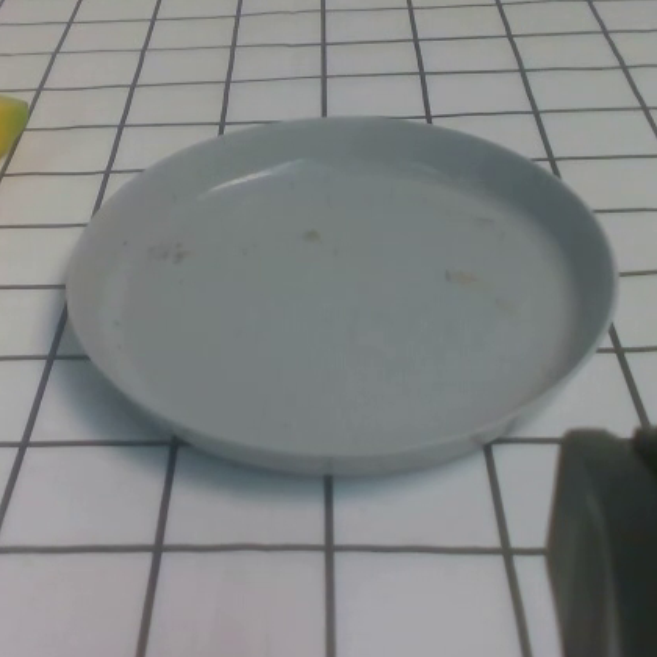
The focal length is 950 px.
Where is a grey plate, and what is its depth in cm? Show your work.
Pixel: (321, 294)
Opposite edges: (68, 296), (613, 296)
Apparent span = 613 - 68 = 545 px
Real span: about 18.3 cm
Depth = focal length * real span / apparent span = 950 * 18.3 / 545 = 31.9 cm
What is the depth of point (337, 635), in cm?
24.5
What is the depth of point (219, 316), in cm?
33.7
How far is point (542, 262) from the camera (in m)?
0.346
